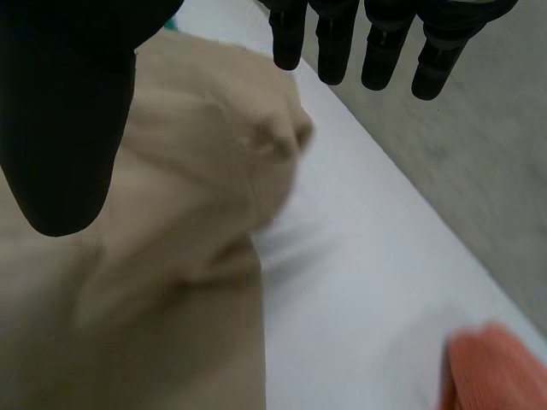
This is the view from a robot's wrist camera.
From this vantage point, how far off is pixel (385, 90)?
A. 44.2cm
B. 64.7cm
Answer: B.
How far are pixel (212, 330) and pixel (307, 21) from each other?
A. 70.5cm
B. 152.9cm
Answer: A.
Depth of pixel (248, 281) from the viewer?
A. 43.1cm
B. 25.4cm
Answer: B.
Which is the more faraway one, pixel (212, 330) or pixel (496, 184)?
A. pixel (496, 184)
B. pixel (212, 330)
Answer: A.
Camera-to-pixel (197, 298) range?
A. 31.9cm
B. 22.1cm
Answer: B.
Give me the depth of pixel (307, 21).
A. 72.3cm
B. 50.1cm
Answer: A.
